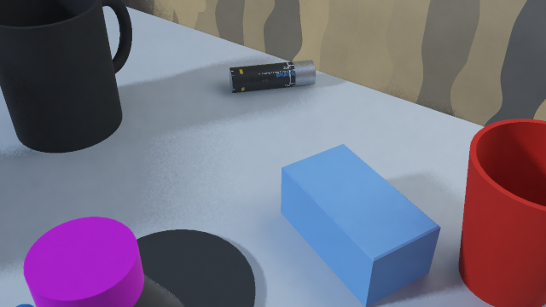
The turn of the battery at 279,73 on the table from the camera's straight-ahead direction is 78°.
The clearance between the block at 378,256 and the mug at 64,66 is 0.151 metres.
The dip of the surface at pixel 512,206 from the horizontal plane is 82°.
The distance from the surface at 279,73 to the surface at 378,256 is 0.222 metres.
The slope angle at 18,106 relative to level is 90°.
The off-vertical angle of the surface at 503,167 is 8°.
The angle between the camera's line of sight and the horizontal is 38°.
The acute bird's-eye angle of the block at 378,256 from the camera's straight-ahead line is 32°.
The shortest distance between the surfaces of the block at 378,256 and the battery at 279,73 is 0.125 metres.
